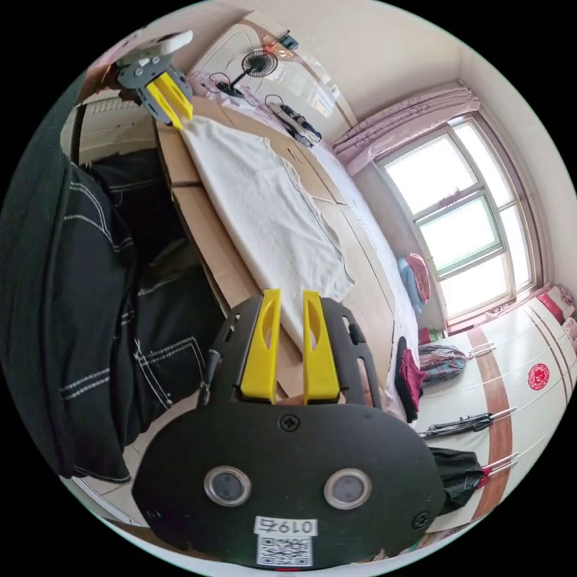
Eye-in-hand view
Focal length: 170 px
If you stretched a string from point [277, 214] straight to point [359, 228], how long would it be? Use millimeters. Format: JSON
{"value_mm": 880}

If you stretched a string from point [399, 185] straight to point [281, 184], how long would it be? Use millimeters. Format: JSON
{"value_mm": 3130}

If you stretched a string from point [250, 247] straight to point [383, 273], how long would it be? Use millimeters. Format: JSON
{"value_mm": 1101}

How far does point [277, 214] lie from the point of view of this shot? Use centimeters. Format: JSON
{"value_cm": 37.7}

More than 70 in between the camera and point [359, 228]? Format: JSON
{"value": false}

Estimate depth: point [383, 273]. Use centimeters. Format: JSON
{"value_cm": 110.2}

